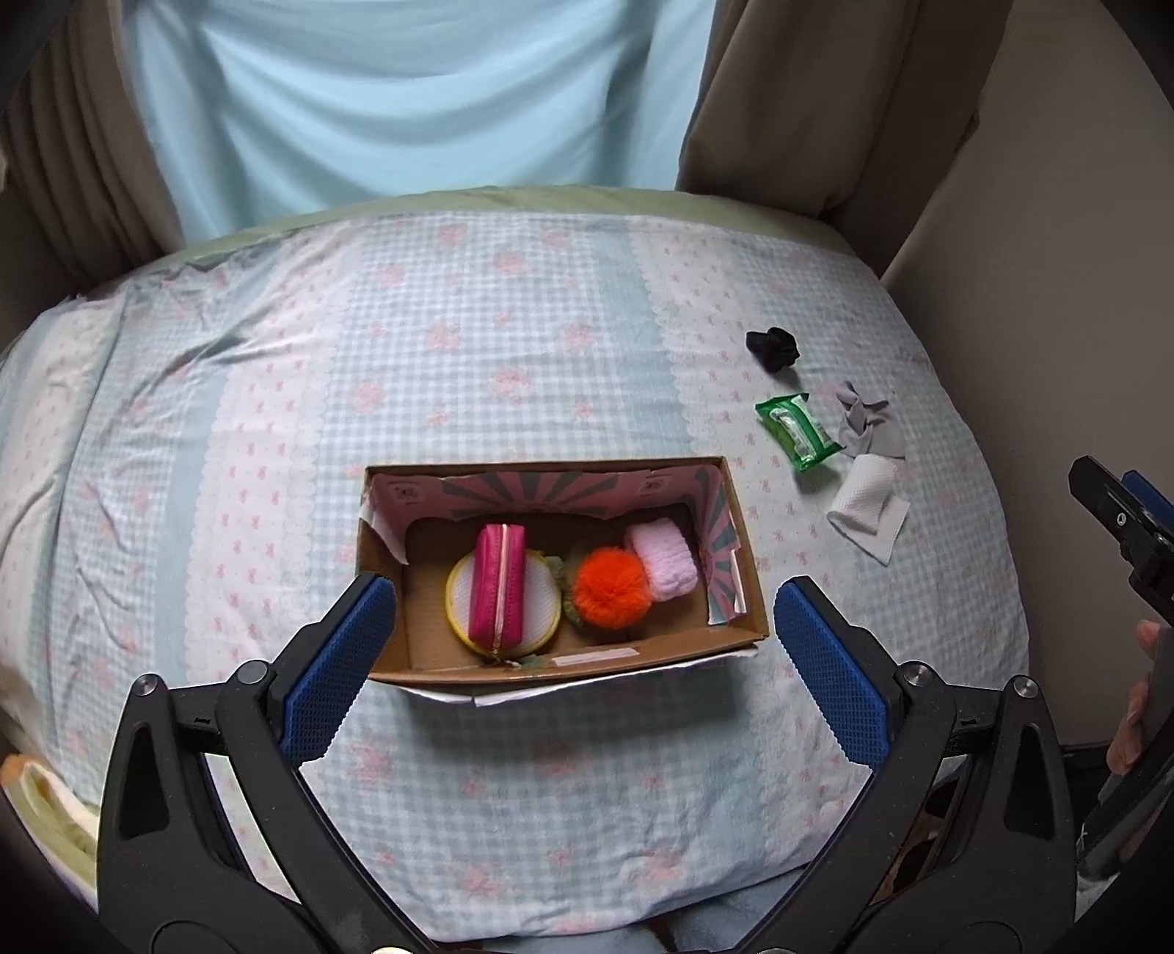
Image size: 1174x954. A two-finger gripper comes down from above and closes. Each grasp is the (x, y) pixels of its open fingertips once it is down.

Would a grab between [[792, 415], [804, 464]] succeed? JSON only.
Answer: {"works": false, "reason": "too_narrow"}

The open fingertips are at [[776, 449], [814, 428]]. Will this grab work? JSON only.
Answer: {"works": true}

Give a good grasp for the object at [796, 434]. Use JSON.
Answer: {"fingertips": [[787, 467], [841, 459]]}

